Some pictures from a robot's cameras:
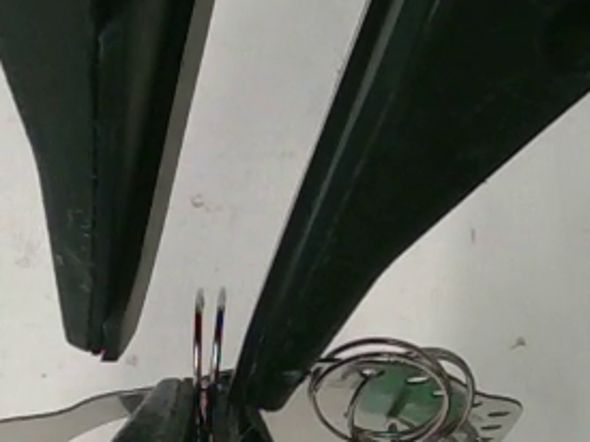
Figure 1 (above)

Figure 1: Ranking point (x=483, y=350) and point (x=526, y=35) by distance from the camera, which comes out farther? point (x=483, y=350)
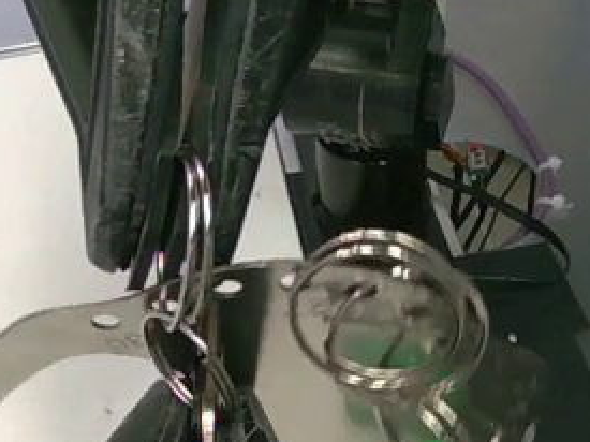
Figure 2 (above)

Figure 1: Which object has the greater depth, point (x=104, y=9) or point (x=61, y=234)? point (x=61, y=234)
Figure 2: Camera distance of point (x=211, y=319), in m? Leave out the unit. 0.128
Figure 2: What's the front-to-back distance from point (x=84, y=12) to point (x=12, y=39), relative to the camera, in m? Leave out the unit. 0.616
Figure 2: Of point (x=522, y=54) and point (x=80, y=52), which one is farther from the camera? point (x=522, y=54)
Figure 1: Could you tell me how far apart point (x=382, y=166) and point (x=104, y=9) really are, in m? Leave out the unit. 0.031
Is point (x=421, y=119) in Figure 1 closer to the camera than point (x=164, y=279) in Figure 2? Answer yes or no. yes
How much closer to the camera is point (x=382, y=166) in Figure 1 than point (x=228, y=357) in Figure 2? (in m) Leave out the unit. 0.040
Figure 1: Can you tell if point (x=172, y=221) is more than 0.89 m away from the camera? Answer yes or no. no
